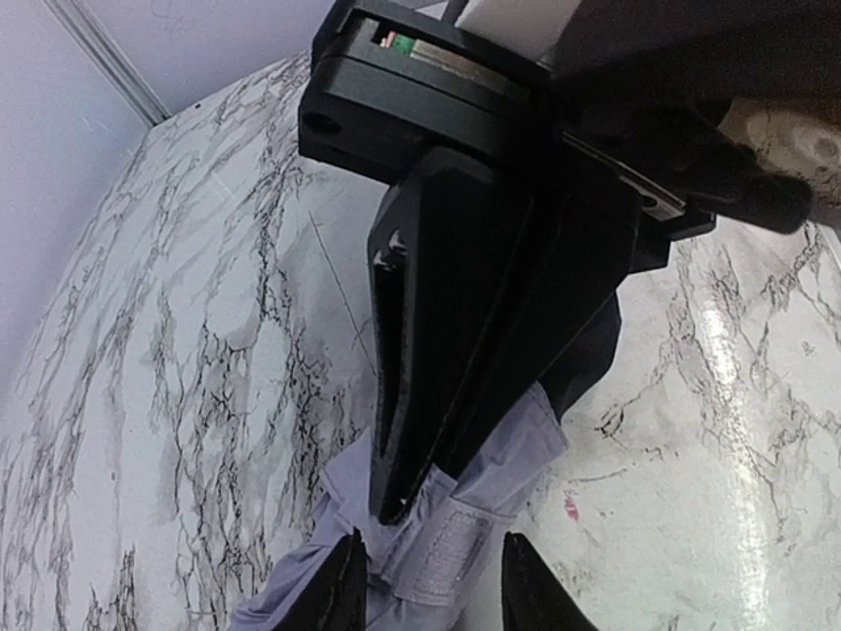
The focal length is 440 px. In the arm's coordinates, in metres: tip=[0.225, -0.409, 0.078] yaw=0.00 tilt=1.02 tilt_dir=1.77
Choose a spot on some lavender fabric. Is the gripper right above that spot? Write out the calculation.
Lavender fabric: pixel (427, 561)
Going straight down, the gripper lands at: (448, 556)
Gap right in the image ~ -0.004 m
Gap up in the image ~ -0.001 m
Image right, in the arm's axes = (cos(yaw), sin(yaw)) = (cos(0.00), sin(0.00)) = (1.000, 0.000)
Image up, in the arm's axes = (-sin(yaw), cos(yaw)) = (0.000, 1.000)
Move = gap right * image right + gap up * image up = -0.004 * (1.000, 0.000) + (-0.001) * (0.000, 1.000) = (-0.004, -0.001) m
Goal = tip + move = (0.225, -0.409) + (-0.004, -0.001) = (0.221, -0.410) m
Length of the move = sqrt((-0.004)**2 + (-0.001)**2) = 0.004 m
Lined up (within 0.02 m)? 0.004 < 0.02, so yes
